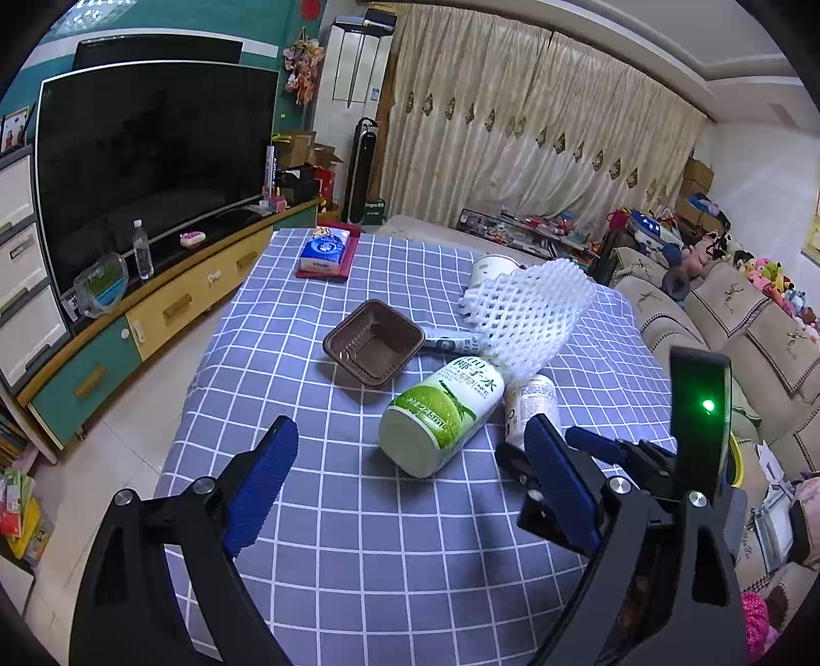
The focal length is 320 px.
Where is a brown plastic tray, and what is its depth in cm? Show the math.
Position in the image: (372, 341)
Edges: (346, 369), (400, 313)
Size in the image = √((400 − 346)² + (369 − 313)²) = 78 px
Physical size ≈ 6.8 cm
Distance = focal length × physical size ÷ size in the image = 320 × 6.8 ÷ 78 = 27.9 cm
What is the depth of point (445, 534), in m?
0.18
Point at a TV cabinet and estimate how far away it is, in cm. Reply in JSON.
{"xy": [154, 308], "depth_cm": 92.5}
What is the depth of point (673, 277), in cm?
163.2
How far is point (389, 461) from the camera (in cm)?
21.4
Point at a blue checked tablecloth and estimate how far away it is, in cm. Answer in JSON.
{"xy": [359, 538], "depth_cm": 16.5}
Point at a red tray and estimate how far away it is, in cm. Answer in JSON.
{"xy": [351, 250], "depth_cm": 43.5}
